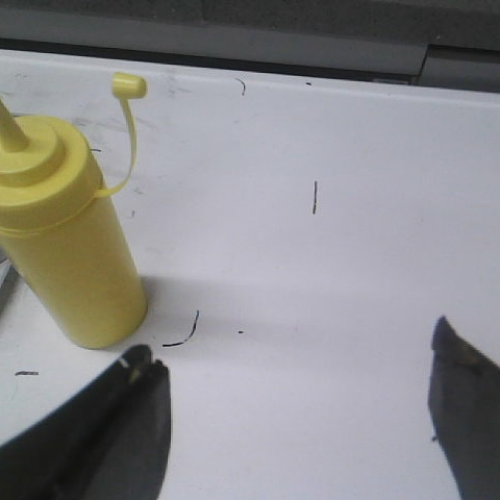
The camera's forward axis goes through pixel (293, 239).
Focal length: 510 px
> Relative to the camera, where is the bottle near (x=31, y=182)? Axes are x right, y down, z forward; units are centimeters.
(-11.8, -2.5, 23.3)
